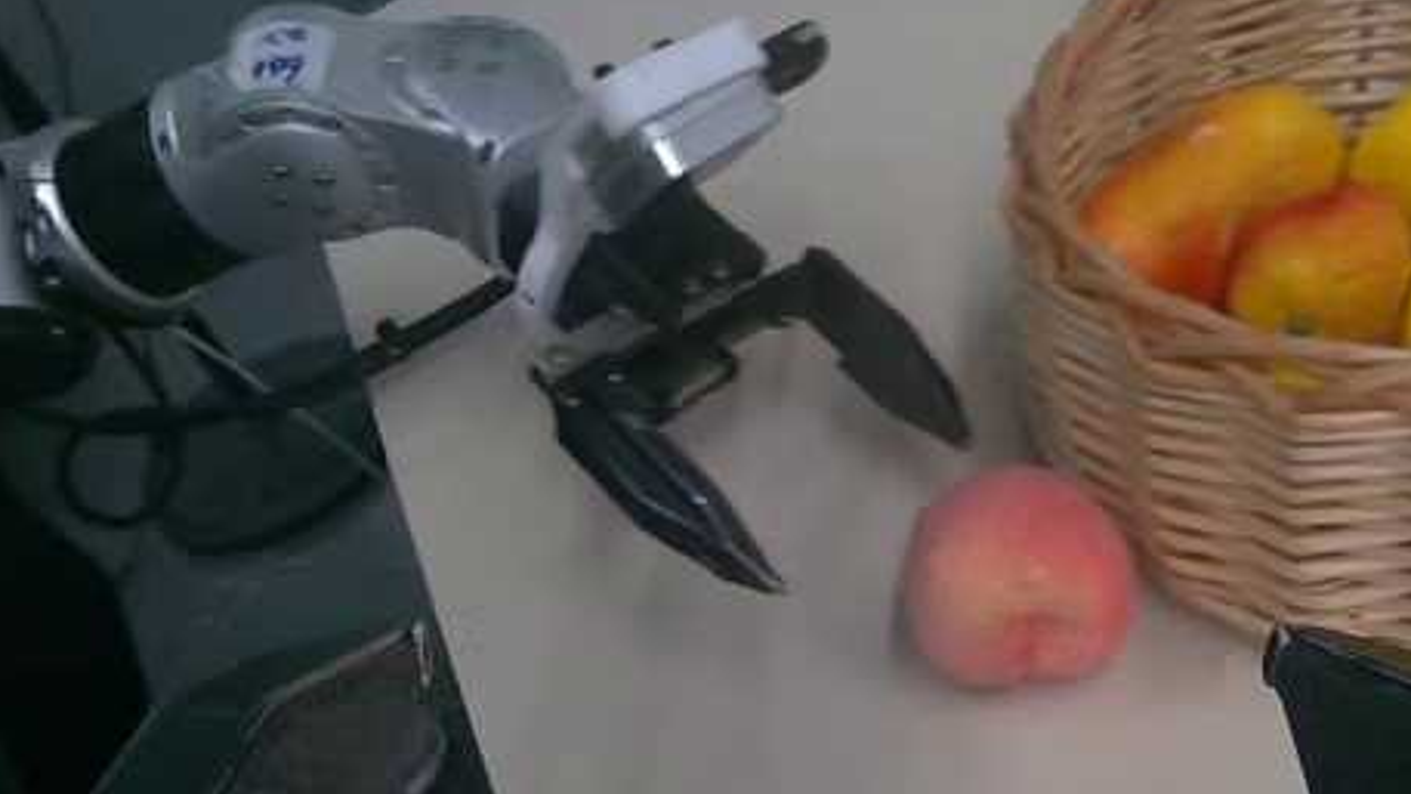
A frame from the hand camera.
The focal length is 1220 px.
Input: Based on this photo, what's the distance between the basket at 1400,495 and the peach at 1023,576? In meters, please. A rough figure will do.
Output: It's about 0.09 m.
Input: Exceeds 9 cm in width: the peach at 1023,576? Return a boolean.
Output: false
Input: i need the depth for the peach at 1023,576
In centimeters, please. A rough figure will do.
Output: About 30 cm.
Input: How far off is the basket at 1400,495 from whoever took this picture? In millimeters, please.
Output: 262 mm from the camera.
